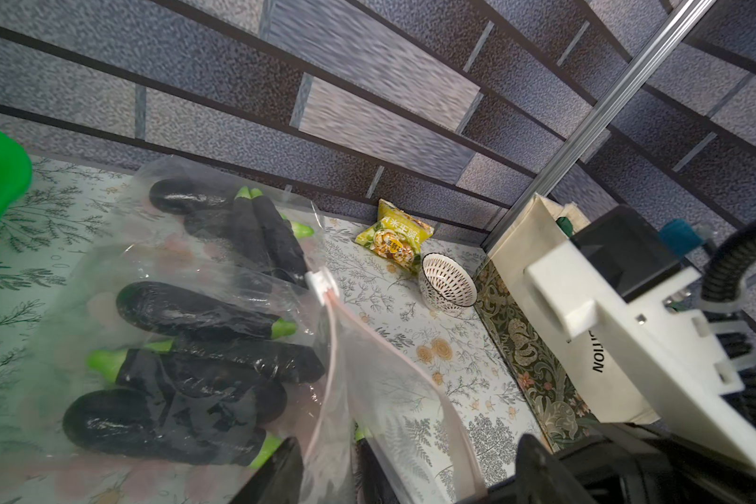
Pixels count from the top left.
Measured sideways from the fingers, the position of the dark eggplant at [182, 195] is 27 cm left.
